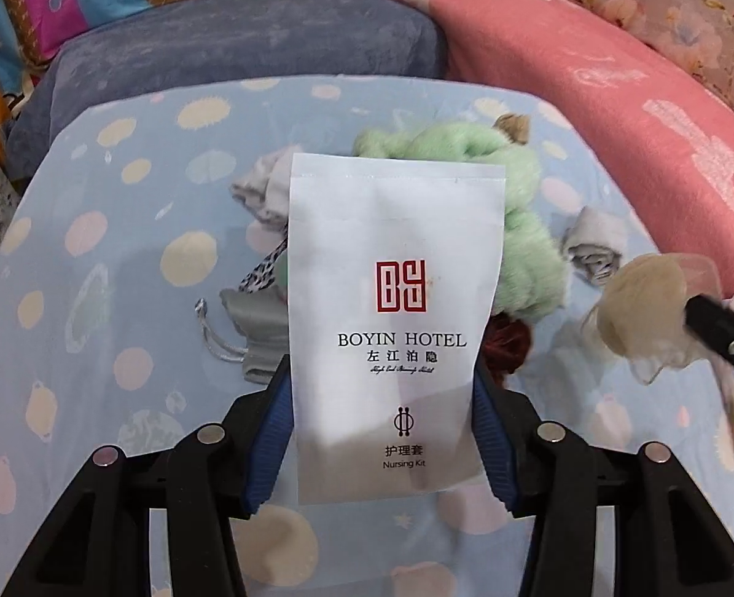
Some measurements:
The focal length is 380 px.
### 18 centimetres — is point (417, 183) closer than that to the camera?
yep

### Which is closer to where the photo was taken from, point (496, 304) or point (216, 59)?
point (496, 304)

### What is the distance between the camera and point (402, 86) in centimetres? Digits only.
39.6

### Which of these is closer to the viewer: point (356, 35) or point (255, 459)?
point (255, 459)

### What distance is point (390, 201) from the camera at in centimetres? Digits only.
10.9

